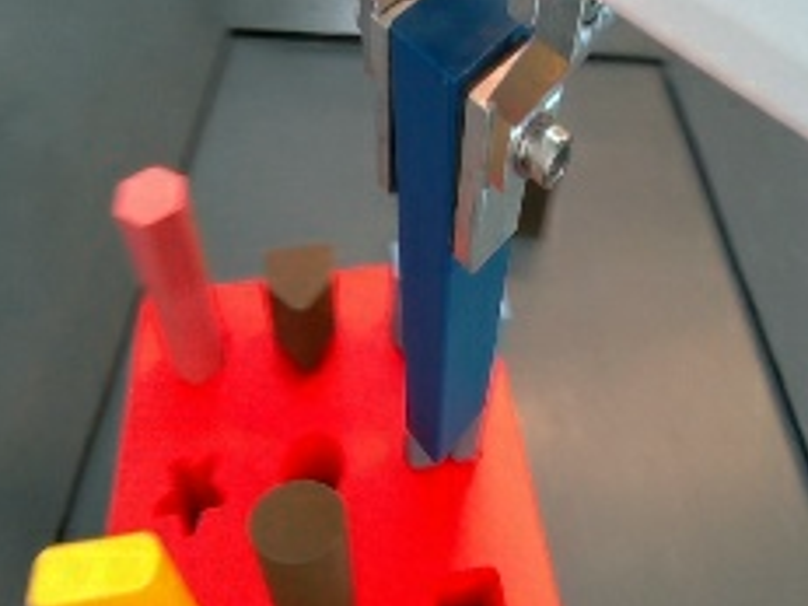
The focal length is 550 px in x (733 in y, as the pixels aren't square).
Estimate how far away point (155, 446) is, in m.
0.311
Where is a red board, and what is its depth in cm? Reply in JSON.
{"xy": [452, 544], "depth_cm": 29.2}
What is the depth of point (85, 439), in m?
0.359
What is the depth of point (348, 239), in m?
0.470
